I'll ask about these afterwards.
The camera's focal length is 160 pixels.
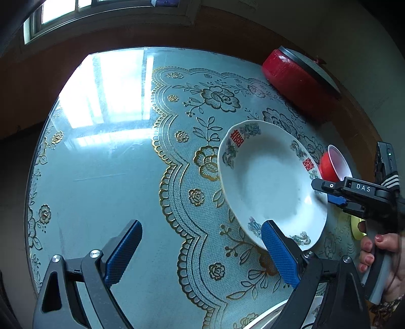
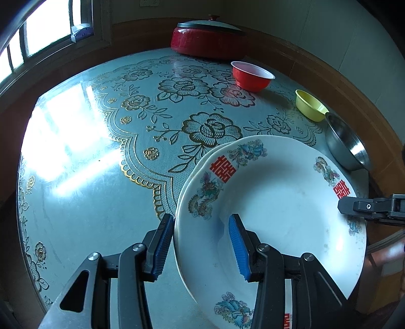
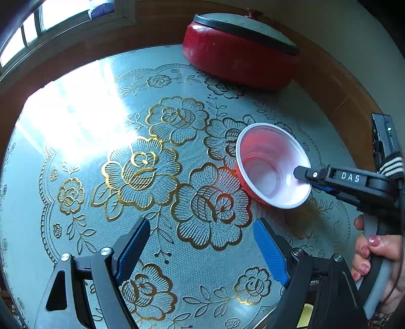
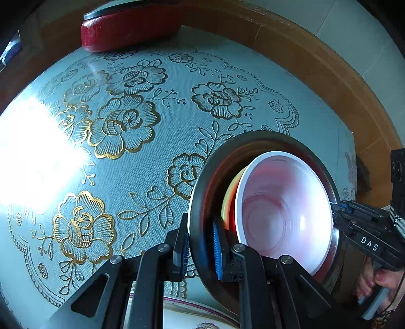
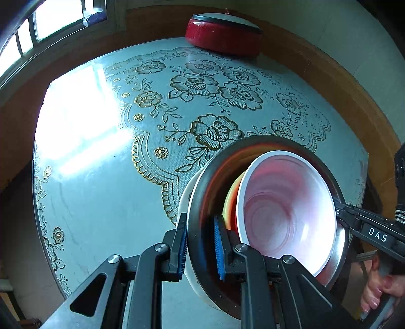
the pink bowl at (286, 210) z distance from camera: 155 millimeters
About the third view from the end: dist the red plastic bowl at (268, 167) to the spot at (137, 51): 518 millimeters
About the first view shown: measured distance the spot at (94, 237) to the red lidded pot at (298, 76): 550 millimeters
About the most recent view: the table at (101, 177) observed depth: 193 millimeters
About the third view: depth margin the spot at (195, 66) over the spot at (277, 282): 166 millimeters
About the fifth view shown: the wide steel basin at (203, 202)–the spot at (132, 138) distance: 183 millimeters
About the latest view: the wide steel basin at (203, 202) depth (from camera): 110 millimeters
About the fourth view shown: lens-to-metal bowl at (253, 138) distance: 132 millimeters
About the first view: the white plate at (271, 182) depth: 213 millimeters
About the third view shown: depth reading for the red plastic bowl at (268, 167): 225 millimeters
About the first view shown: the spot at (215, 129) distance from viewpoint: 242 millimeters
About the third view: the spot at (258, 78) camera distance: 281 millimeters
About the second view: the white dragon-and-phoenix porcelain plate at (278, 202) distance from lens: 147 millimeters
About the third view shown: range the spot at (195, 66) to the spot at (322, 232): 463 millimeters
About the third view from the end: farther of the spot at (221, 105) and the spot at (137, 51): The spot at (137, 51)
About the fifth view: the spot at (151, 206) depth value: 187 millimeters
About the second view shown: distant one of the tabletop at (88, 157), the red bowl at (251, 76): The red bowl
